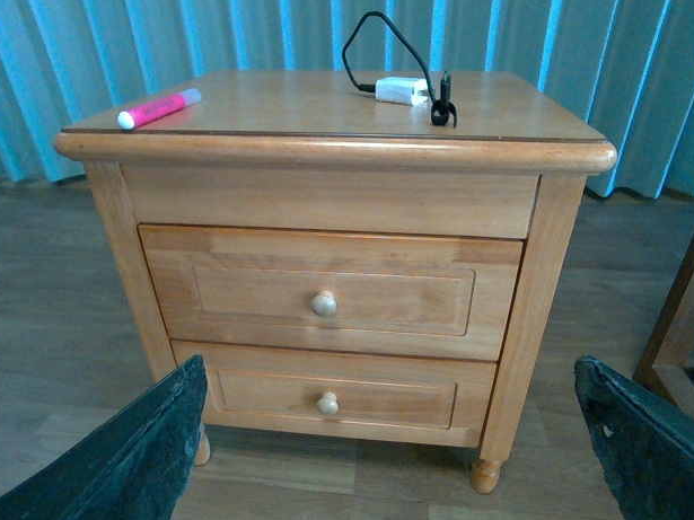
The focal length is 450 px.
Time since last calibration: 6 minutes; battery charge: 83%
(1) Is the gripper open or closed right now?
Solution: It is open.
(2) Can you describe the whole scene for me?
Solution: A light wooden cabinet with round knobs stands on a grey wood-look floor in front of a blue curtain. On top of it are a pink marker-like tube and a small white item with a black cable. Two dark gripper fingers show at the lower left and right edges.
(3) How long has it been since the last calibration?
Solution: 6 minutes
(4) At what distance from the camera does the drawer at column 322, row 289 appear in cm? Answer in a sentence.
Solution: The drawer at column 322, row 289 has a depth from the camera of 45.6 cm.
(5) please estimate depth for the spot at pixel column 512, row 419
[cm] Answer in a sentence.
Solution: Seen from the camera, the spot at pixel column 512, row 419 lies at a depth of 52.7 cm.
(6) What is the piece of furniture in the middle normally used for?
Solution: It is used for storing things in its drawers and setting items on top.
